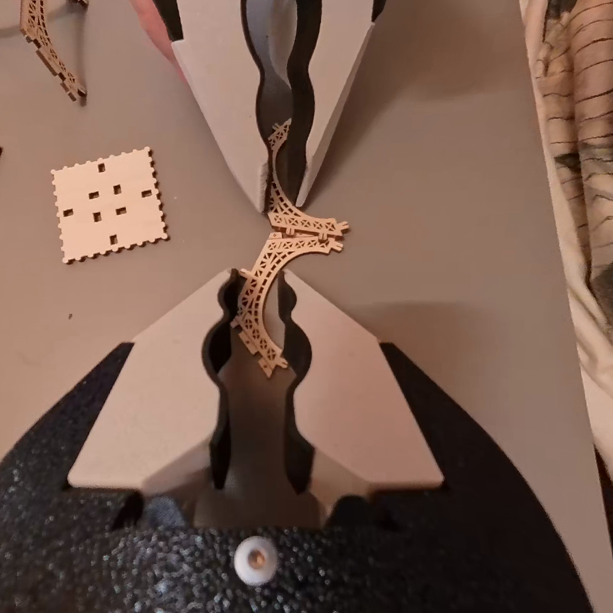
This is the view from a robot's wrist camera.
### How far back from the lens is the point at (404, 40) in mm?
186 mm.

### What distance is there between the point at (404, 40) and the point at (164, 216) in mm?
145 mm.

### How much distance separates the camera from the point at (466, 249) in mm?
165 mm.

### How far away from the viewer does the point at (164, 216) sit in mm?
156 mm.

